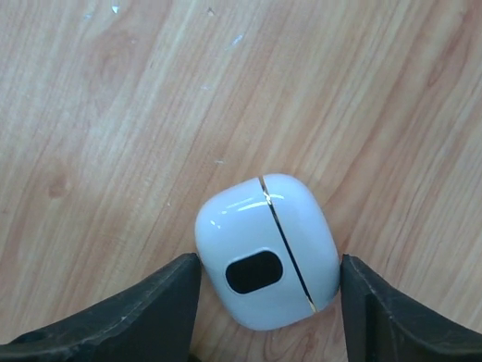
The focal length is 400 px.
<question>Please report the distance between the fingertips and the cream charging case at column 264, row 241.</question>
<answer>around 2.5cm</answer>
